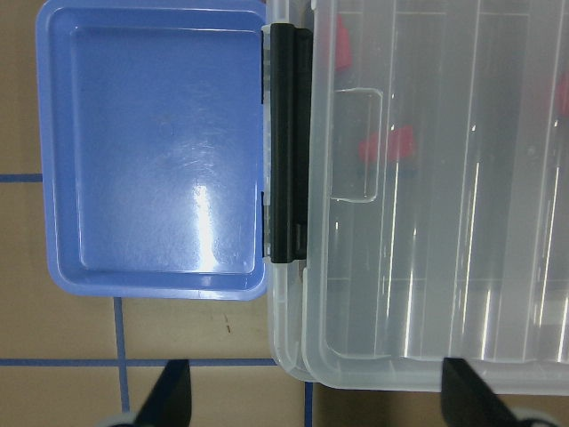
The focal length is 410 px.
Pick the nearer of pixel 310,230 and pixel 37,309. Pixel 310,230.
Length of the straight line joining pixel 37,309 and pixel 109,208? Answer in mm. 161 mm.
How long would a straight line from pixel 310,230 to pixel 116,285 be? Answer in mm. 279 mm.
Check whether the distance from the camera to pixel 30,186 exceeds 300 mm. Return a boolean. True
